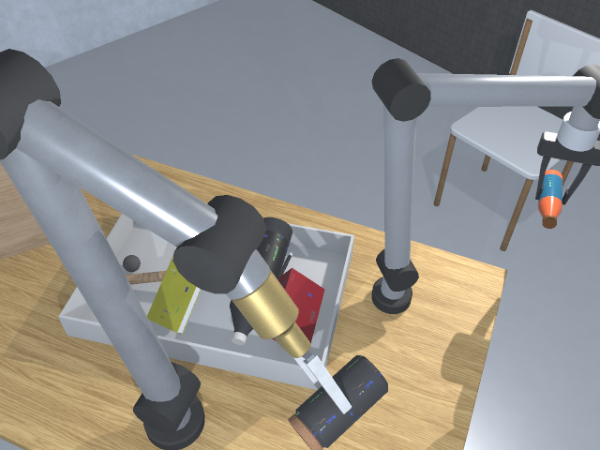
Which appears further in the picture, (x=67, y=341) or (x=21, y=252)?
(x=21, y=252)

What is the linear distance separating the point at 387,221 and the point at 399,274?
0.154 metres

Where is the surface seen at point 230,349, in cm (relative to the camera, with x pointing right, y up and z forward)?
(-15.9, -28.3, 137.1)

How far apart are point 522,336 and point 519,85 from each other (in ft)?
5.139

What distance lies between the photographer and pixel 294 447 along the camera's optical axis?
3.997 feet

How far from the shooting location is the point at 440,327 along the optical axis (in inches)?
55.88

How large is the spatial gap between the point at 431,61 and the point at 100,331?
3.000 meters

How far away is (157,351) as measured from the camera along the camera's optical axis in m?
1.053

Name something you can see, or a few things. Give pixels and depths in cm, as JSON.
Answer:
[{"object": "jar", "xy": [325, 412], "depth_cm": 89.2}, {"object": "book", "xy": [173, 301], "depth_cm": 136.5}]

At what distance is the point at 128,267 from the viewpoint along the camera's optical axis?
149.4cm

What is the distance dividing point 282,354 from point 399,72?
691mm

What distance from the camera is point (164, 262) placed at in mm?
1546

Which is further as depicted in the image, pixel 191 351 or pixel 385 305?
pixel 385 305

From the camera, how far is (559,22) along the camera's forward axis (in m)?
2.394

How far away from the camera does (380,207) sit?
2875mm

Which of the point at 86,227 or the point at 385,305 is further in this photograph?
the point at 385,305

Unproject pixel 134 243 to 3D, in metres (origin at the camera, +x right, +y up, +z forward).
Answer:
(-0.437, -0.048, 1.589)

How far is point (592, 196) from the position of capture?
9.650ft
